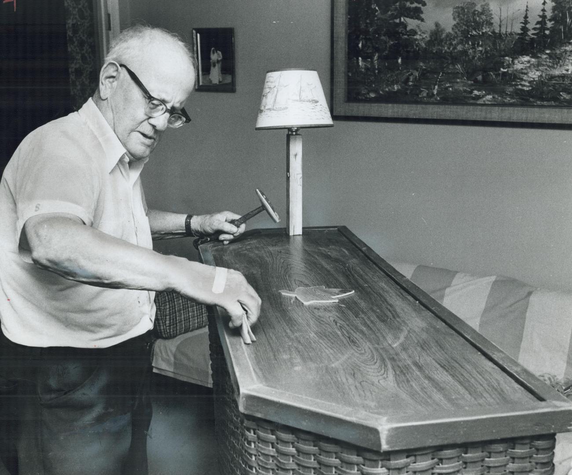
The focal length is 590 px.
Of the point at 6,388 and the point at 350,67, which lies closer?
the point at 6,388

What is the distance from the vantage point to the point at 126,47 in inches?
67.8

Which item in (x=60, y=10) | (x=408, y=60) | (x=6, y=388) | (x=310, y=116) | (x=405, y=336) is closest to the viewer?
(x=405, y=336)

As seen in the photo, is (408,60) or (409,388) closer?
(409,388)

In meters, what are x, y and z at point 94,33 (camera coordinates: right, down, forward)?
(-1.36, -1.45, 4.17)

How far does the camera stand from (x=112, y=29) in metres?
4.30

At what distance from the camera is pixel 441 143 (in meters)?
3.10

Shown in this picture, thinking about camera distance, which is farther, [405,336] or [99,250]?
[405,336]

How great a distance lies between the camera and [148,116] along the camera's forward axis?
1.76 metres

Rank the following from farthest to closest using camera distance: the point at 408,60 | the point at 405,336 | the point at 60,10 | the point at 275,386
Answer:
1. the point at 60,10
2. the point at 408,60
3. the point at 405,336
4. the point at 275,386

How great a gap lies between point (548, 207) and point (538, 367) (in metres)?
0.78

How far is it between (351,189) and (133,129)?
1.83 metres

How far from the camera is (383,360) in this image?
1386mm

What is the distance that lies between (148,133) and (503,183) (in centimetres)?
189

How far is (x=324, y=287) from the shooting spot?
6.32 ft

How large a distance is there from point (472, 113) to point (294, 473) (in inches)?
87.7

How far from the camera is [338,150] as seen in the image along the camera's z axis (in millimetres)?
3420

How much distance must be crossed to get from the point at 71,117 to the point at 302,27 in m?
2.04

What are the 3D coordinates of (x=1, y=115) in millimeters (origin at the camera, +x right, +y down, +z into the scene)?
(-1759, -759, 3635)

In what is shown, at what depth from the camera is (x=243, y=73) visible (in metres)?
3.69

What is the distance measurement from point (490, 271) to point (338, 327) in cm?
172

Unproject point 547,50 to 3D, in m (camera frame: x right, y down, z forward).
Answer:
(1.20, -0.86, 2.70)

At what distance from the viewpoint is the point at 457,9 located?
290 centimetres
